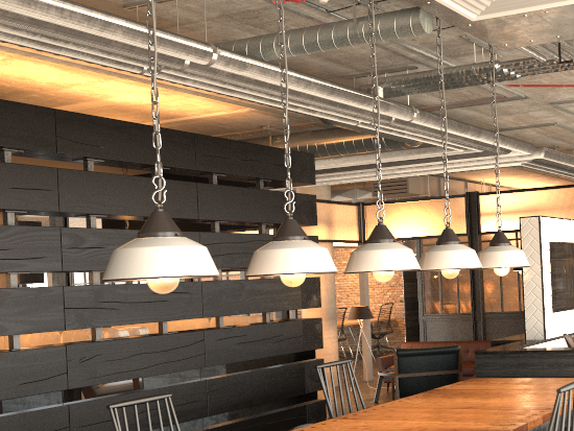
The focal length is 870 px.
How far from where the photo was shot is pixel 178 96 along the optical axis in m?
7.71

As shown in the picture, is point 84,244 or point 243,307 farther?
point 243,307

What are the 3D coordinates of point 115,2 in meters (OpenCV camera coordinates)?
(-0.87, -1.14, 5.28)

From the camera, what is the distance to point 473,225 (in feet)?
40.9

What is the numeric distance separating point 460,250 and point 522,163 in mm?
5081

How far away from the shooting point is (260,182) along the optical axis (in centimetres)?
809

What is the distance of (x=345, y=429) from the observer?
4.34 m

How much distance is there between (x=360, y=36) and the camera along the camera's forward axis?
16.1ft

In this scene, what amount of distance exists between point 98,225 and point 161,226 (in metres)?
9.19

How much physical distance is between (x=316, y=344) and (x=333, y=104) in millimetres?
2954

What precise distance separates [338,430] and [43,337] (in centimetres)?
375

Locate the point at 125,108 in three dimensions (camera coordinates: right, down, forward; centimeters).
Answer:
(-129, -90, 820)

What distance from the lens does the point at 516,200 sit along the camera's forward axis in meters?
12.0

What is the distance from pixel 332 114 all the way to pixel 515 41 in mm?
1786

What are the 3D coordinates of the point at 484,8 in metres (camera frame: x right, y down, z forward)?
(0.87, -0.94, 3.90)

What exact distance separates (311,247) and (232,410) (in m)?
4.16

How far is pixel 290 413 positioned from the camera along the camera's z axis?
7933 millimetres

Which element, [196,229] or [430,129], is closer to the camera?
[430,129]

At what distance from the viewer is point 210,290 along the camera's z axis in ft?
24.0

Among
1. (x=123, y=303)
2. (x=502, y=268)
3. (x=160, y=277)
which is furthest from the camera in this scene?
(x=123, y=303)

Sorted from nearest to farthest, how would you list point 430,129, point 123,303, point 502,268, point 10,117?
point 502,268
point 10,117
point 123,303
point 430,129

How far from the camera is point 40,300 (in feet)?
20.2

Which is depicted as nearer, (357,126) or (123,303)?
(123,303)
